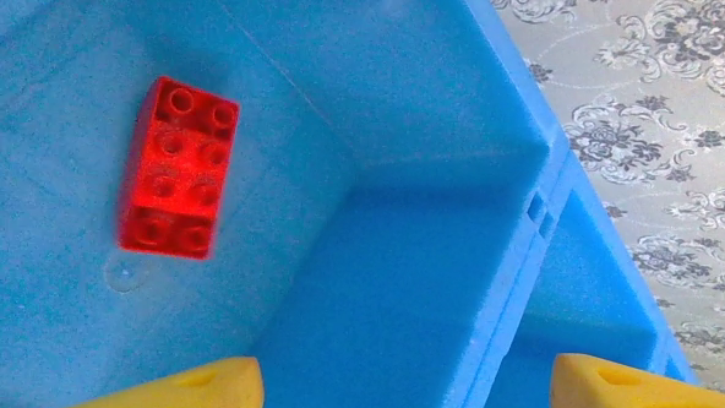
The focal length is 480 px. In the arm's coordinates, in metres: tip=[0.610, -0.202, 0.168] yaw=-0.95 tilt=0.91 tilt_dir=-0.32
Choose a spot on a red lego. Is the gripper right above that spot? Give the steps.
Red lego: pixel (179, 168)
Spot straight below the gripper: (156, 300)
Offset right in the picture ≈ 0.000 m
Offset up in the picture ≈ 0.050 m
Picture right, in the arm's axes = (cos(yaw), sin(yaw)) = (cos(-0.95), sin(-0.95)) = (0.582, -0.813)
Picture up, in the arm's axes = (-sin(yaw), cos(yaw)) = (0.813, 0.582)
Move = offset right × picture right + offset up × picture up = 0.000 × (0.582, -0.813) + 0.050 × (0.813, 0.582) = (0.041, 0.029) m
Target = tip + move = (0.610, -0.202) + (0.041, 0.029) = (0.651, -0.173) m
Distance to move = √(0.041² + 0.029²) = 0.050 m
Lined up (within 0.02 m)? 0.050 ≥ 0.02, so no
